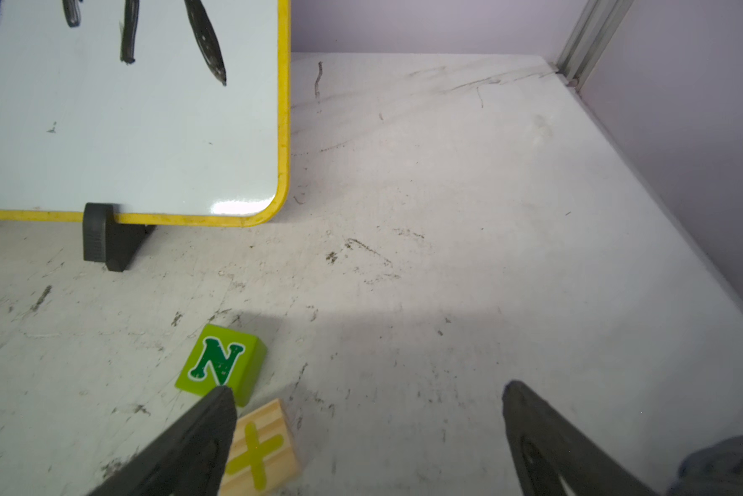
The distance from the fingertips to the plus-sign block located at column 264, row 449 is 2.4 inches.
